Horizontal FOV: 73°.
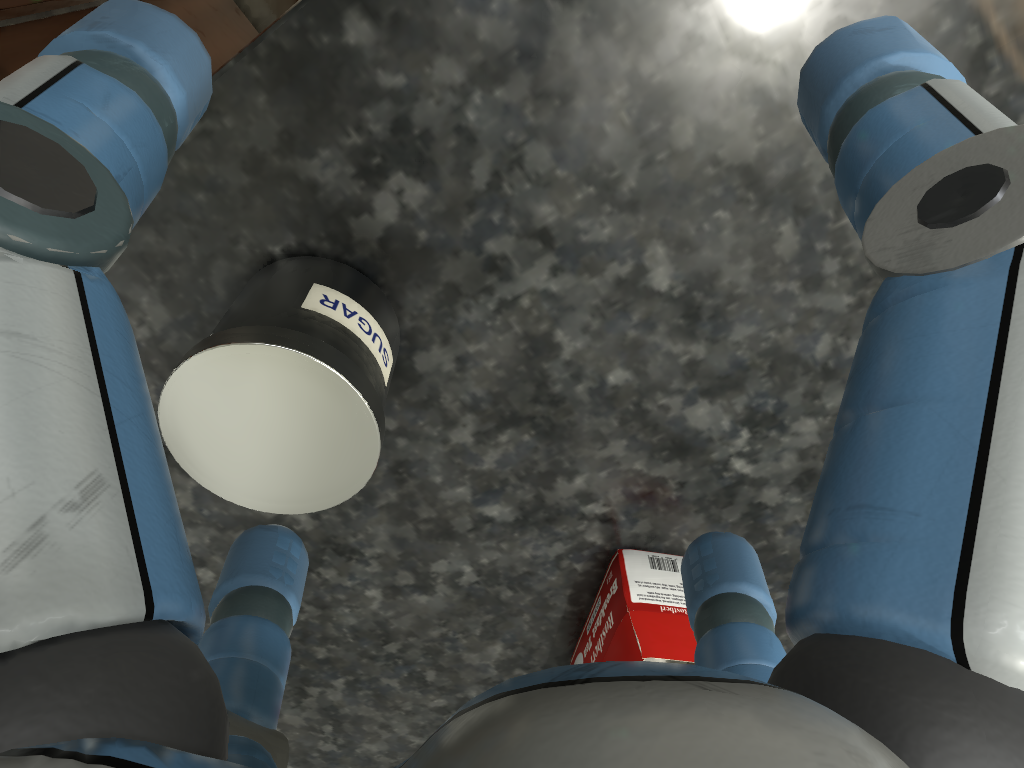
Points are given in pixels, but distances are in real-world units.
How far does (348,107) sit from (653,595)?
1.081ft

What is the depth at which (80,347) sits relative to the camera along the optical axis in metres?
0.060

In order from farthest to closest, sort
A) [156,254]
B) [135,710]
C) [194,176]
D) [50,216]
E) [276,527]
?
[156,254] → [194,176] → [276,527] → [50,216] → [135,710]

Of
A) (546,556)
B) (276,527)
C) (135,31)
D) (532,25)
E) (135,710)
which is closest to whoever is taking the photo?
(135,710)

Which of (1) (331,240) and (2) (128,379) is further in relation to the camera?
(1) (331,240)

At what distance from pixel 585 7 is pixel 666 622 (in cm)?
33.7

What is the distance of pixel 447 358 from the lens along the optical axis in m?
0.381

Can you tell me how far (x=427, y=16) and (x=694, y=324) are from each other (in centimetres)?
19.8

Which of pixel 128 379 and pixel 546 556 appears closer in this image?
pixel 128 379

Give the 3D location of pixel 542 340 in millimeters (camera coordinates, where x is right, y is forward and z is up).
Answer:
(17, 375, 24)

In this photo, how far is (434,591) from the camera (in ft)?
1.612

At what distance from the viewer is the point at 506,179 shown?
0.325 meters

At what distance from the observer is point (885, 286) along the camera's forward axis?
0.073 metres

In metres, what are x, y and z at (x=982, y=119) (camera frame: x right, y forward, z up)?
(0.054, 0.079, 0.030)

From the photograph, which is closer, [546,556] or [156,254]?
[156,254]

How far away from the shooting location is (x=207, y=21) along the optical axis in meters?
0.850

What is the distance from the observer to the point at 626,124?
1.022 feet

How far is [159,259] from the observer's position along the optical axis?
0.348 metres

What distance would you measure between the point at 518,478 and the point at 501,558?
0.242 ft

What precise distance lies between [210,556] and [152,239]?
23.1cm

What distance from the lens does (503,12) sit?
0.286 metres

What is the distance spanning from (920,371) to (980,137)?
3.3 cm

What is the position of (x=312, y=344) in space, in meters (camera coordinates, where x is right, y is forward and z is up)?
(-0.080, 0.277, 0.016)
